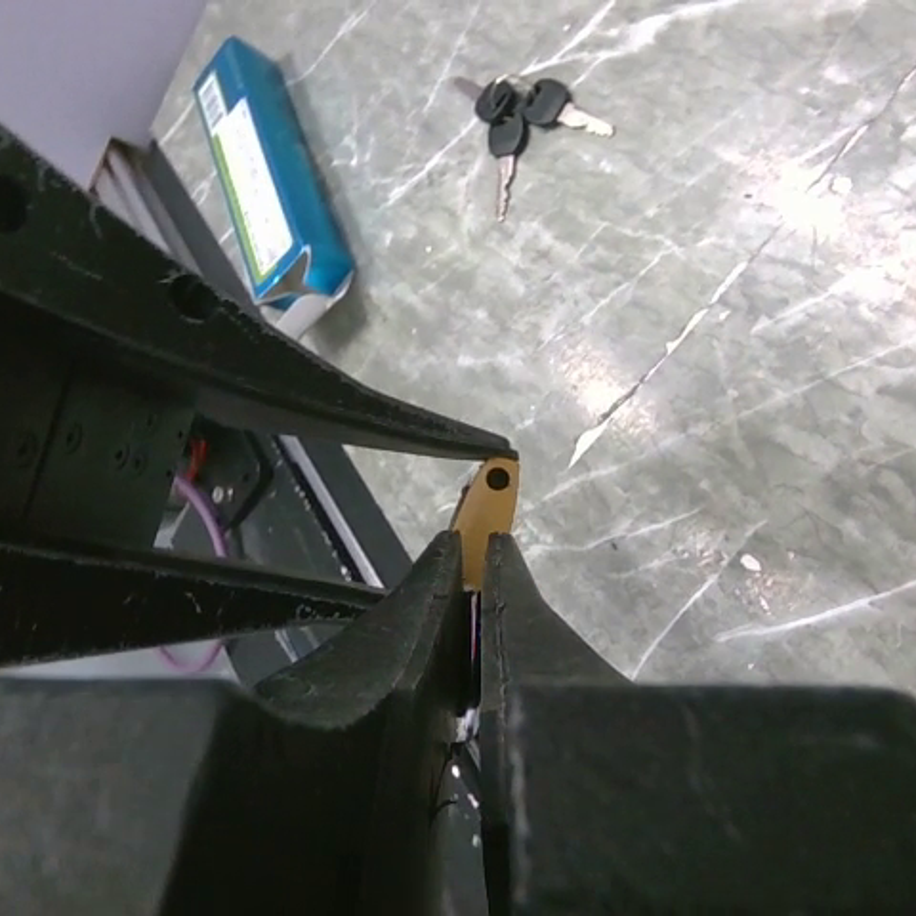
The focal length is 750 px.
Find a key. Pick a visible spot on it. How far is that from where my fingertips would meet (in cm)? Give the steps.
Where the fingertips would meet: pixel (475, 547), depth ~ 14.9 cm
Key: pixel (508, 134), depth ~ 36.9 cm
Ahead = object depth - fingertip depth = 36.9 - 14.9 = 22.0 cm
Right of the fingertips ~ 0.8 cm
Down from the fingertips ~ -17.6 cm
Distance = sqrt(ahead**2 + right**2 + down**2) = sqrt(22.0**2 + 0.8**2 + (-17.6)**2) = 28.2 cm
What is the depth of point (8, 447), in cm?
12.7
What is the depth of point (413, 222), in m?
0.41
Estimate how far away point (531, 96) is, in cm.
36.1
